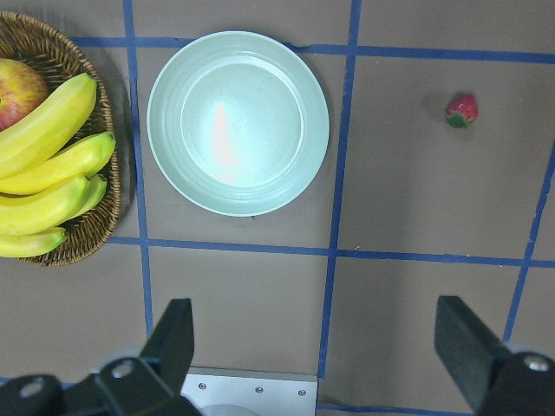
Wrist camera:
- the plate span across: 19.6 centimetres
